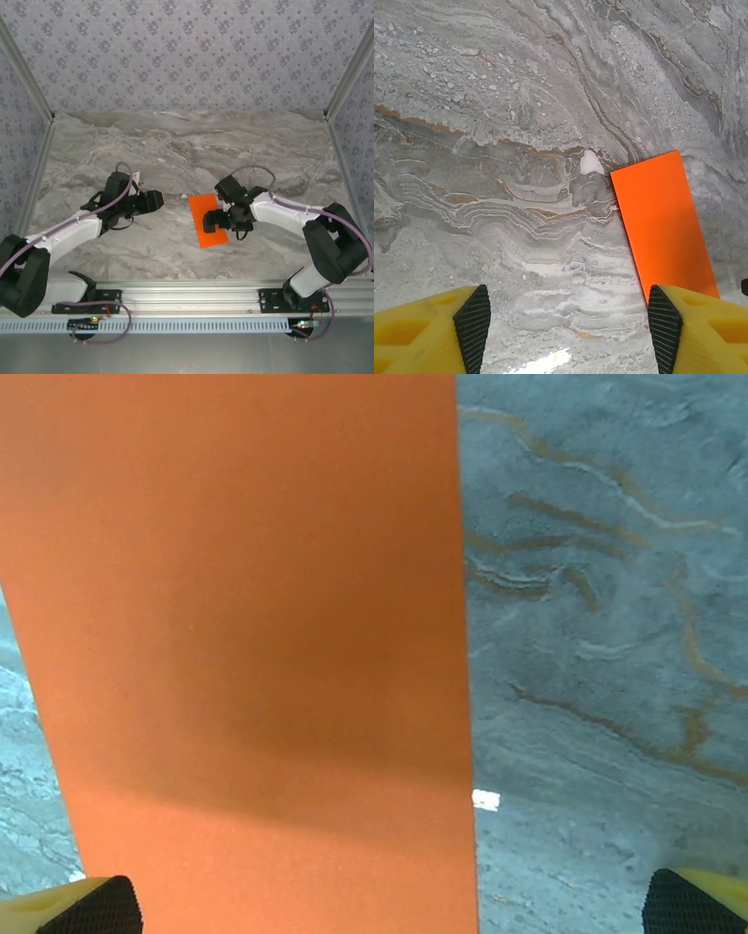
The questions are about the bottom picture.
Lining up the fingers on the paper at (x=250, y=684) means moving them three centimetres to the left and three centimetres up.
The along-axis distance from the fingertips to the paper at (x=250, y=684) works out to three centimetres.
